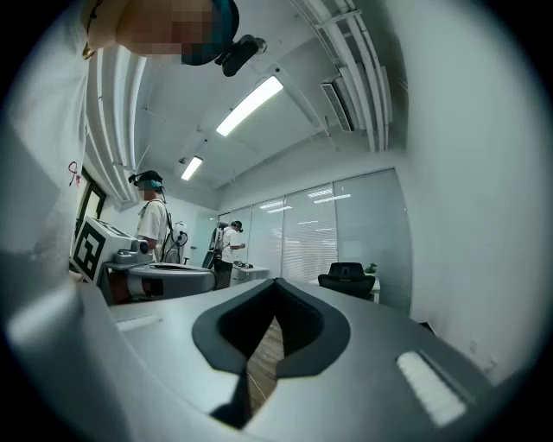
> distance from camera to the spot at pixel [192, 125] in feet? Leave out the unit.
7.5
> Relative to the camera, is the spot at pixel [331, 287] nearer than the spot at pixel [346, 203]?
Yes
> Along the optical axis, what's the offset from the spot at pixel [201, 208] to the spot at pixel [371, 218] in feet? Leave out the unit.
-9.9
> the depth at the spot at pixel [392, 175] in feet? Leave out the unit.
5.6
